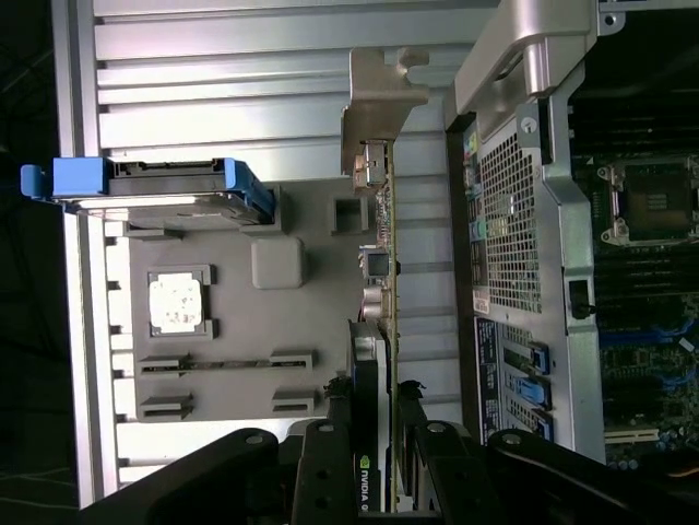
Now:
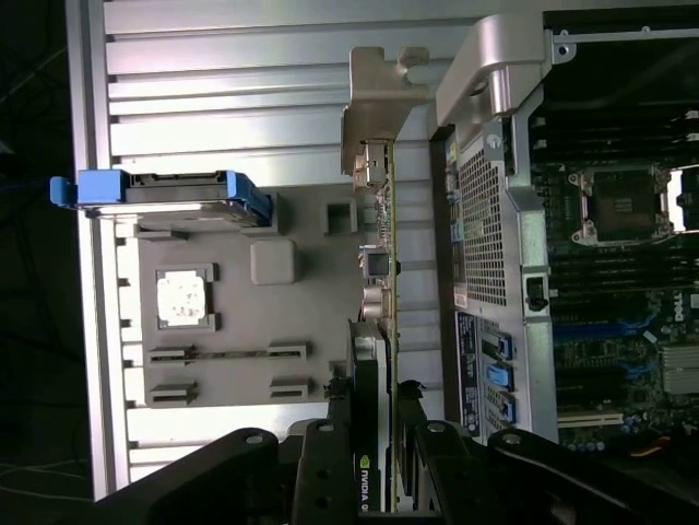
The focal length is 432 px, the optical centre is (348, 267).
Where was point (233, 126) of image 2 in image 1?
[232, 116]
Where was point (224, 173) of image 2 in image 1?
[221, 161]
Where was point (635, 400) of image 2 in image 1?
[670, 414]
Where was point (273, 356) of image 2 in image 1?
[276, 366]
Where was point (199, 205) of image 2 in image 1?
[193, 198]
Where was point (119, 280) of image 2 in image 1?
[109, 283]
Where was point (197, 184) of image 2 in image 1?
[190, 174]
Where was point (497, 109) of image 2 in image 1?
[533, 89]
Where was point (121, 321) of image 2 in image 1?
[111, 327]
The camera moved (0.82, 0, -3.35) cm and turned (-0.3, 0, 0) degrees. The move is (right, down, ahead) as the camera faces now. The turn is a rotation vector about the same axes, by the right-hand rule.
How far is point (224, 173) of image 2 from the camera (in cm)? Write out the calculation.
Match in image 1: (221, 161)
Lens distortion: small
Corrected for the turn = (221, 161) rotated by (0.3, 0, 0) degrees = (221, 159)
Disparity in y = 159 − 173 = -14 px
Pixels from centre = 159 − 267 = -108 px
Depth = (focal length × move down − pixels from centre × move ahead) ÷ disparity = (432 × 0 − (-108) × (-3.35)) ÷ (-14) = (0 − 361.8) ÷ (-14) = -361.8 ÷ (-14) = 25.8 cm
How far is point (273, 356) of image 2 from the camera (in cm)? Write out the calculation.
Match in image 1: (276, 366)
Lens distortion: small
Corrected for the turn = (276, 366) rotated by (0.3, 0, 0) degrees = (276, 364)
Disparity in y = 364 − 356 = 8 px, too small to triangulate
Estimated depth ≈ 39.4 cm
